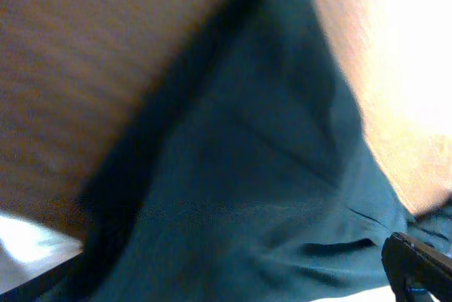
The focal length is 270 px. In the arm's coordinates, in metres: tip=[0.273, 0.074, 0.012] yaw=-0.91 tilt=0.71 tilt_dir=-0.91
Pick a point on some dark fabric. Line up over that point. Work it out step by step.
Dark fabric: pixel (269, 210)
Going straight down, the gripper lands at: (214, 212)
Offset right in the image ~ 0.029 m
Offset up in the image ~ -0.012 m
Image right, in the arm's axes = (cos(yaw), sin(yaw)) = (cos(-0.91), sin(-0.91)) = (0.614, -0.790)
Image up, in the arm's axes = (-sin(yaw), cos(yaw)) = (0.790, 0.614)
Move = offset right * image right + offset up * image up = 0.029 * (0.614, -0.790) + (-0.012) * (0.790, 0.614) = (0.008, -0.030) m
Goal = tip + move = (0.273, 0.074) + (0.008, -0.030) = (0.281, 0.044) m
Length of the move = sqrt(0.008**2 + (-0.030)**2) = 0.031 m
Lined up before moving (within 0.02 m)? 0.031 >= 0.02, so no
